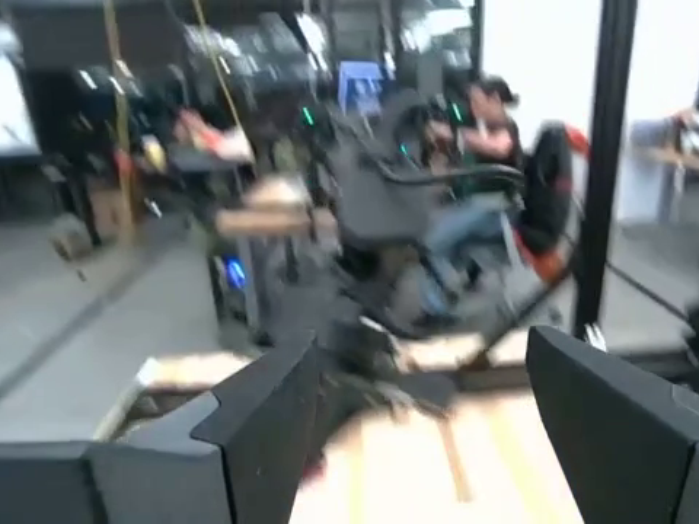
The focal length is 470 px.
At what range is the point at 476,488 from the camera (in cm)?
58.2

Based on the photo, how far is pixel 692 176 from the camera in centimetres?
385.7

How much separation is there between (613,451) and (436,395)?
269 millimetres

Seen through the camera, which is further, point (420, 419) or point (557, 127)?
point (557, 127)

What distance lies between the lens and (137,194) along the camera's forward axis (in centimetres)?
471.8

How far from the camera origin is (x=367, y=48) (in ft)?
12.60

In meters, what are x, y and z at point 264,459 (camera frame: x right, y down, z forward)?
(-0.013, 0.030, 0.072)

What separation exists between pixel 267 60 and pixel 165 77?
3.008ft

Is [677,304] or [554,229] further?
[677,304]

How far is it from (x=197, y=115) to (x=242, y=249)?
2.75 m

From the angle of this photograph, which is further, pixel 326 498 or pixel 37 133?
pixel 37 133

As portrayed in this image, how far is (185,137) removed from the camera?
168.25 inches

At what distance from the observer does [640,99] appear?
358.8 cm

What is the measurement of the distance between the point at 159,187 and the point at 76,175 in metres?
0.70

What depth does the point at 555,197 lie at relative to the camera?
214.4cm

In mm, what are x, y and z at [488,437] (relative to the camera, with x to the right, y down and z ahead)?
(201, 253, 666)

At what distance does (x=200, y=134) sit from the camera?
422.4 cm

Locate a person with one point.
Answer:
(481, 155)
